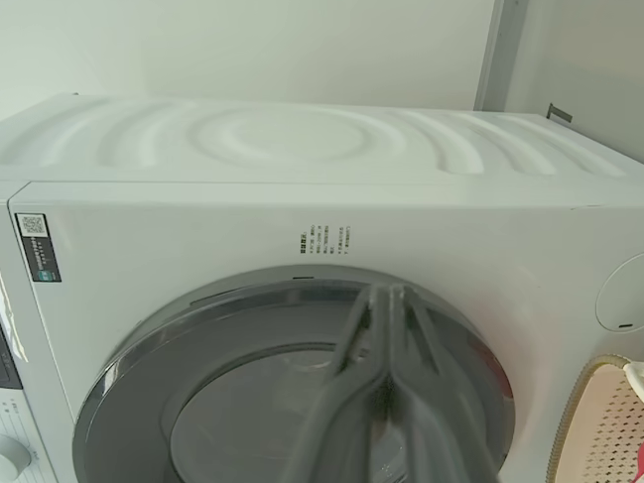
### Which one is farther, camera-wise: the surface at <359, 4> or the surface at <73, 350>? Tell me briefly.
That would be the surface at <359, 4>.

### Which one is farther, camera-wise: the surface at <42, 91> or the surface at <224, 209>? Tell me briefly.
That would be the surface at <42, 91>.

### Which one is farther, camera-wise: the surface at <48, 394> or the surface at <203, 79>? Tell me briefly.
That would be the surface at <203, 79>.

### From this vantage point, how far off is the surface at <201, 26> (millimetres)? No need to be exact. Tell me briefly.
That's 650 mm.

